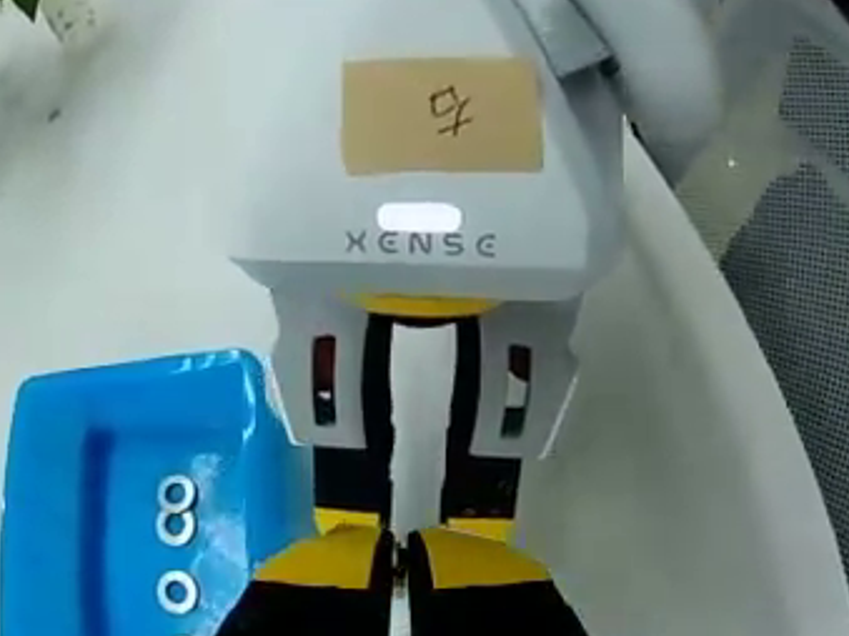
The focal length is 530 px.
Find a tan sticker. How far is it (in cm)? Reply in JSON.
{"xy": [416, 113], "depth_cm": 6.5}
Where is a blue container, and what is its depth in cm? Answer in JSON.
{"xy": [103, 431], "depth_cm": 23.0}
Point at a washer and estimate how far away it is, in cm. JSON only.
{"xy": [171, 577], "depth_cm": 19.0}
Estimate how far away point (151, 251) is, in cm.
30.5
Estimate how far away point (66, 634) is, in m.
0.162
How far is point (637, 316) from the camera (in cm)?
25.4
